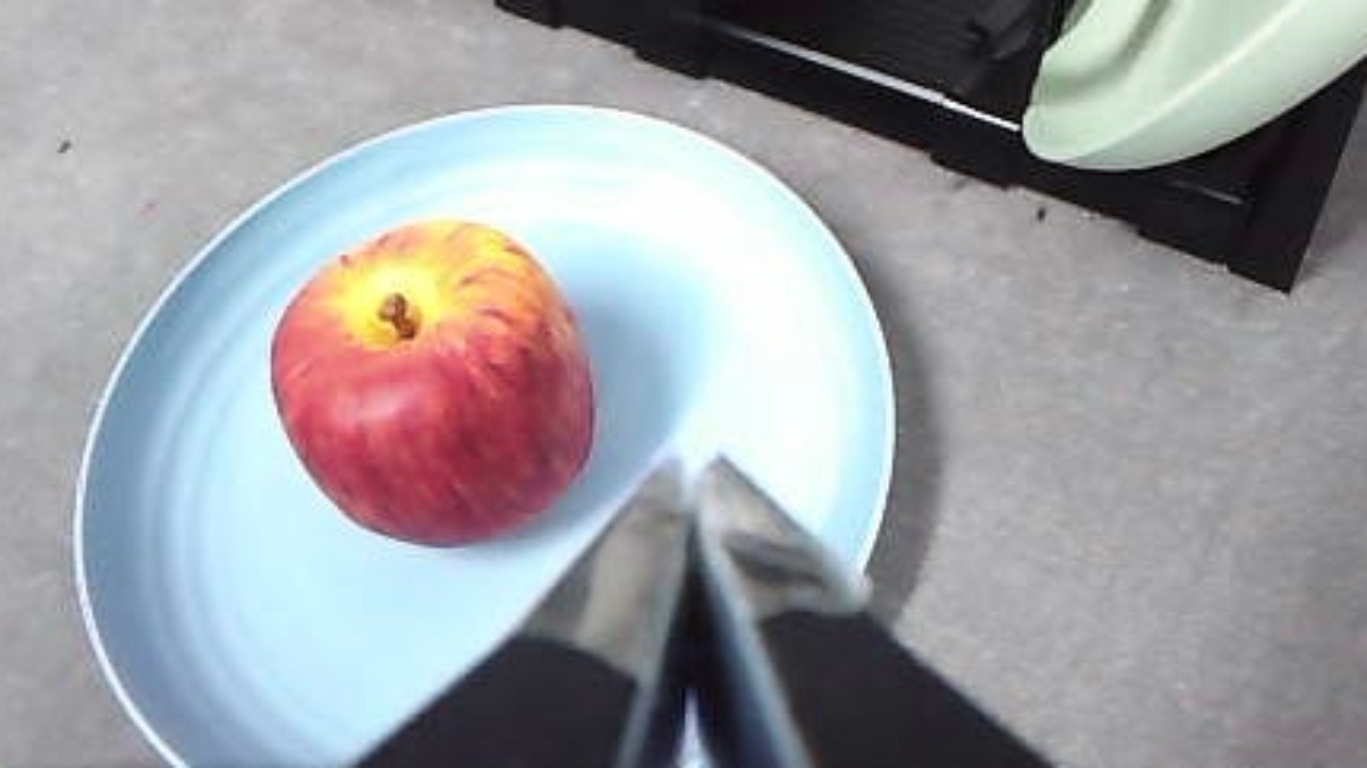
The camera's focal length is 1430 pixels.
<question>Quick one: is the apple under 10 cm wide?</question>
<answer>Yes.</answer>
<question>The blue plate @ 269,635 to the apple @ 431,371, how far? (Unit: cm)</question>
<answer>9.1 cm.</answer>
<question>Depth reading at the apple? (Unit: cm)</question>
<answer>30.2 cm.</answer>
